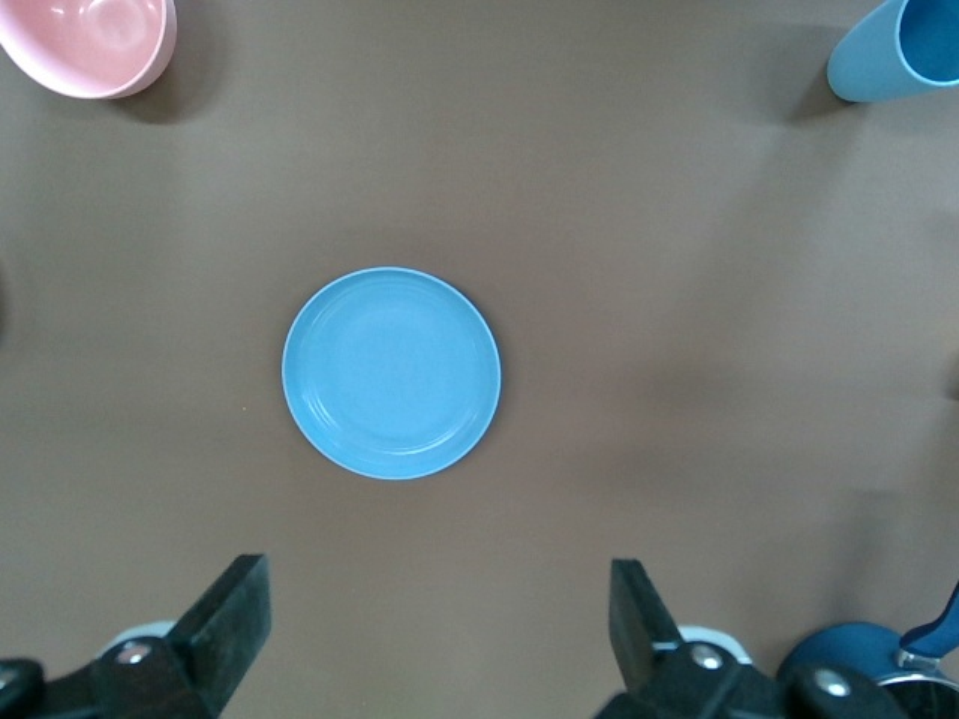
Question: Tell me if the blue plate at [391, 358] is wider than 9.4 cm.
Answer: yes

